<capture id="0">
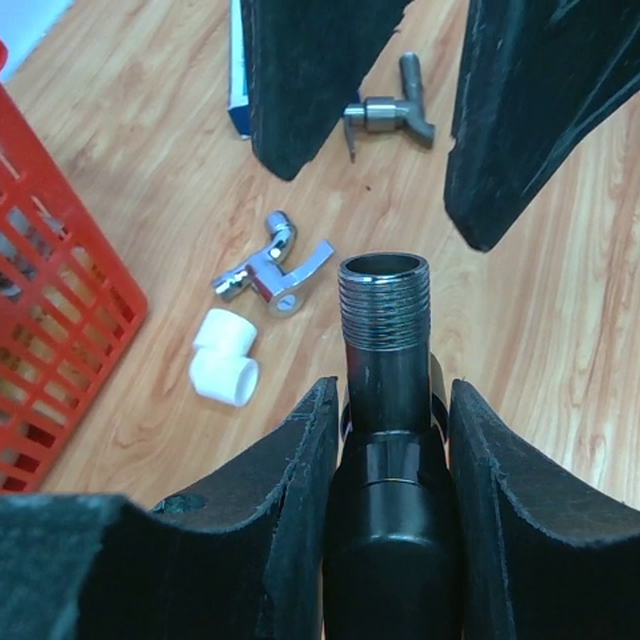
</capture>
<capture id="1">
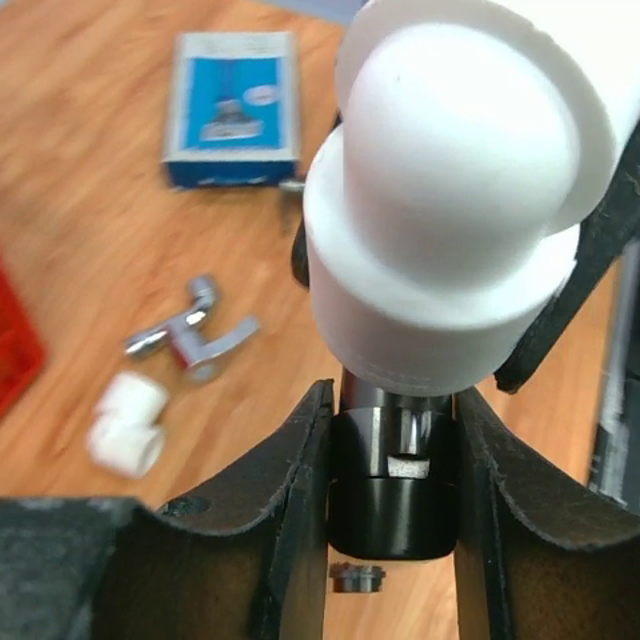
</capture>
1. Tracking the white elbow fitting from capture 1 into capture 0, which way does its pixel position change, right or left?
right
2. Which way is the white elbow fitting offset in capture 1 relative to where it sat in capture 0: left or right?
left
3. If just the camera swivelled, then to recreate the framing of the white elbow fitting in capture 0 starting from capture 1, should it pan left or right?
left
